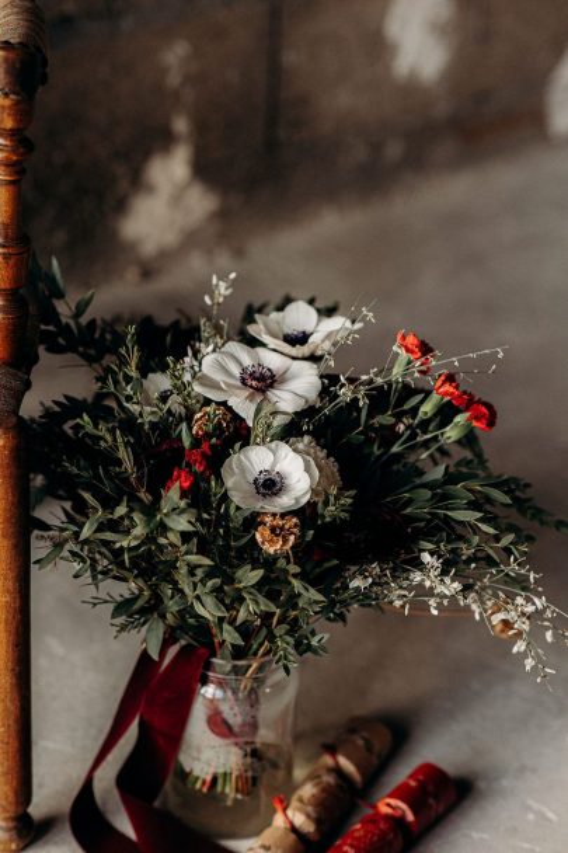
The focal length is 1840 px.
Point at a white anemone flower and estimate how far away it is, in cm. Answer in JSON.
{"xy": [257, 379], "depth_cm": 120.2}
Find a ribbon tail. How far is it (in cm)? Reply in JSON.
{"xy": [86, 798], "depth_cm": 132.0}
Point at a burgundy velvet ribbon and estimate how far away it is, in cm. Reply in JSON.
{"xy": [145, 761], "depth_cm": 131.3}
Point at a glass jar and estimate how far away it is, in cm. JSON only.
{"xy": [234, 748], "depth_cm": 130.3}
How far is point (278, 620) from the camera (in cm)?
122.2
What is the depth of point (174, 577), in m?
1.19
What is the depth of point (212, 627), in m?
1.23
